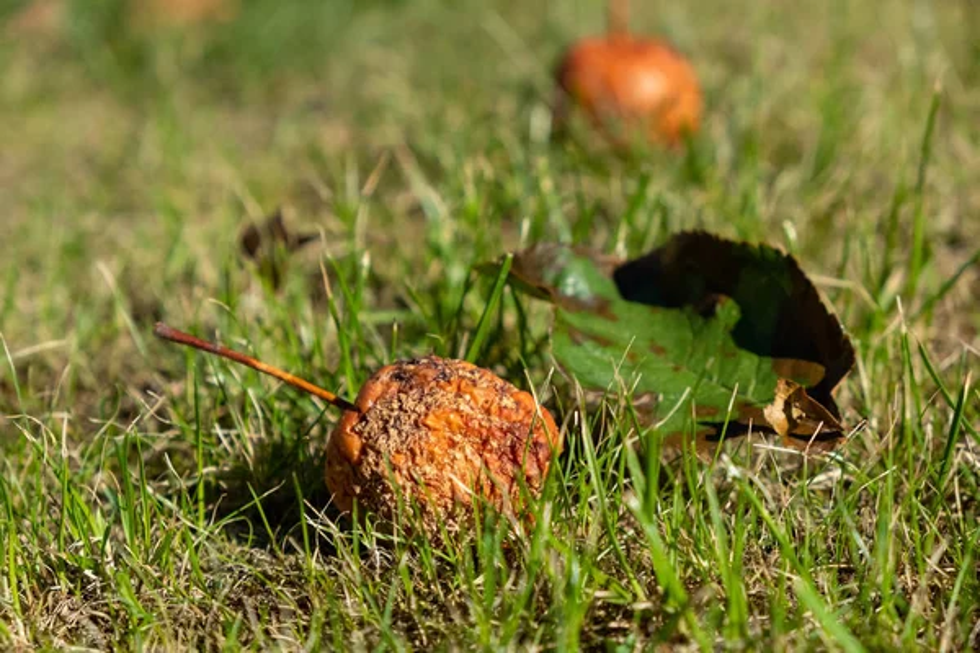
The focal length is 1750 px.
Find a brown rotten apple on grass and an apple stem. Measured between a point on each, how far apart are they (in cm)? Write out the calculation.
Brown rotten apple on grass: at (428, 438), depth ~ 23.2 cm
Apple stem: at (252, 364), depth ~ 23.9 cm
Difference across the image ~ 2.6 cm
Depth difference = 23.9 - 23.2 = 0.7 cm
Straight-line distance = sqrt(difference across the image**2 + depth difference**2) = sqrt(2.6**2 + 0.7**2) = 2.7 cm
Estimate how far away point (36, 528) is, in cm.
24.5
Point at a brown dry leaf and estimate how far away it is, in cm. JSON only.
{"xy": [698, 337], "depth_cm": 26.4}
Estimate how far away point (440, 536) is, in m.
0.235
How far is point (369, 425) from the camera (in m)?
0.235
